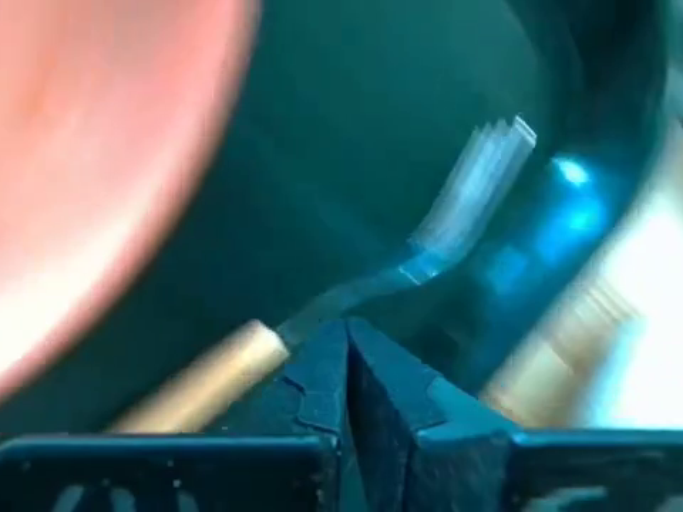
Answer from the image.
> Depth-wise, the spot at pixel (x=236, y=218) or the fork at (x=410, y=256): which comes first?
The spot at pixel (x=236, y=218)
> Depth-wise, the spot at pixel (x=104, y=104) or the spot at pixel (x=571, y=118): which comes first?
The spot at pixel (x=104, y=104)
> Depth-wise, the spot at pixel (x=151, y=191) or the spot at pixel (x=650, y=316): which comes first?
The spot at pixel (x=151, y=191)
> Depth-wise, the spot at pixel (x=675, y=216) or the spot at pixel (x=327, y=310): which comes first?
The spot at pixel (x=327, y=310)
